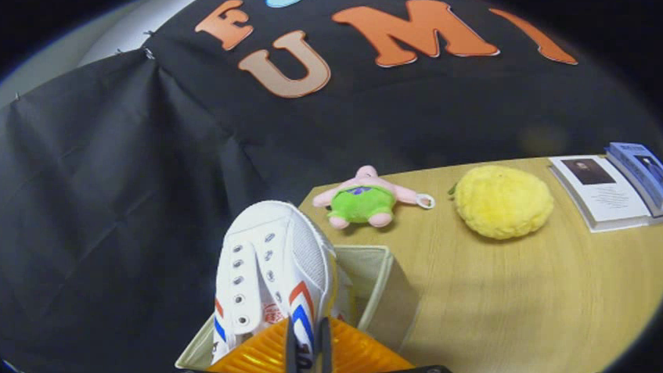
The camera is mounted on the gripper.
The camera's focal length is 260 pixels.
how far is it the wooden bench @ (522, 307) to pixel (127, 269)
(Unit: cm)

~95.6 centimeters

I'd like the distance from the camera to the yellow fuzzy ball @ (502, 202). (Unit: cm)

~30.7 centimeters

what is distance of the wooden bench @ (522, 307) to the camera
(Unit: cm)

~23.3 centimeters

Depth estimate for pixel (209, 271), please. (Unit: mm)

~806 millimeters

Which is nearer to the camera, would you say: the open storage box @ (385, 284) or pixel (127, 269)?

the open storage box @ (385, 284)

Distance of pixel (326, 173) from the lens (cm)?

~88.1 centimeters

